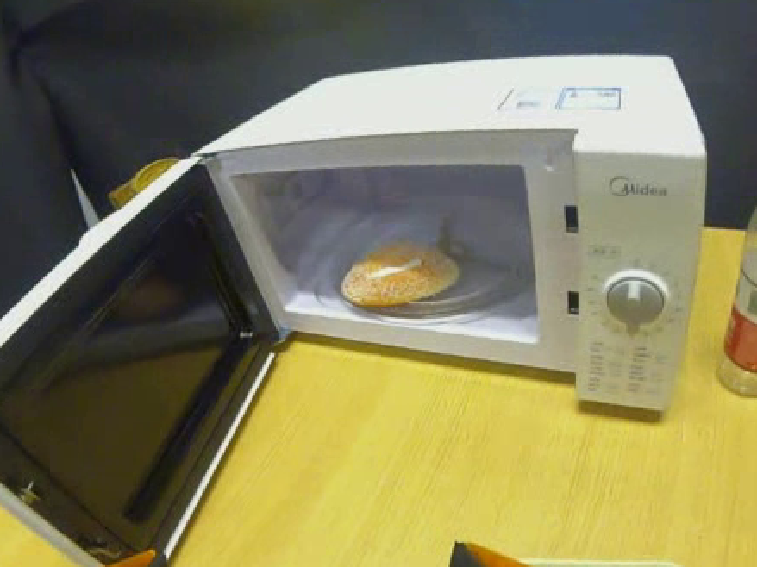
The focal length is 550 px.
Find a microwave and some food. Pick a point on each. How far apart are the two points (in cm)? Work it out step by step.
Microwave: at (447, 211), depth: about 65.5 cm
Food: at (402, 271), depth: about 50.3 cm
Offset across the image: about 13.8 cm
Depth offset = 65.5 - 50.3 = 15.2 cm
Total distance = sqrt(offset across the image^2 + depth offset^2) = sqrt(13.8^2 + 15.2^2) = 20.5 cm
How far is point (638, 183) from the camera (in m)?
0.264
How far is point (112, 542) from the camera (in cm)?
36.2
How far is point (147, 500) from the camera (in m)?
0.404
